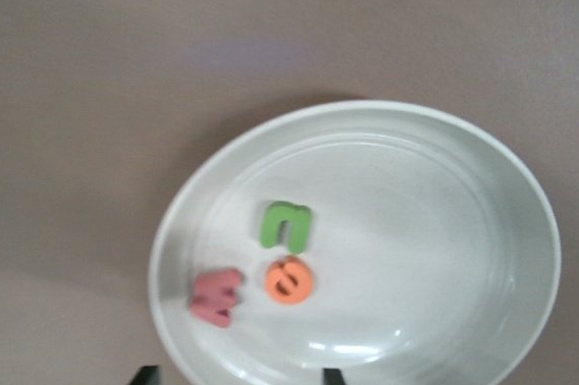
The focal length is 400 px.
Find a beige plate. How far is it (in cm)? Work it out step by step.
Position in the image: (420, 231)
Opposite edges: (149, 285), (560, 251)
Size in pixels = √((560 − 149)² + (285 − 251)²) = 412 px
Actual size ≈ 19.4 cm
Depth = focal length × actual size ÷ size in pixels = 400 × 19.4 ÷ 412 = 18.8 cm
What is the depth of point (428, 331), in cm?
22.9
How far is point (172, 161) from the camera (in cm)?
19.6
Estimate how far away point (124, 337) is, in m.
0.25
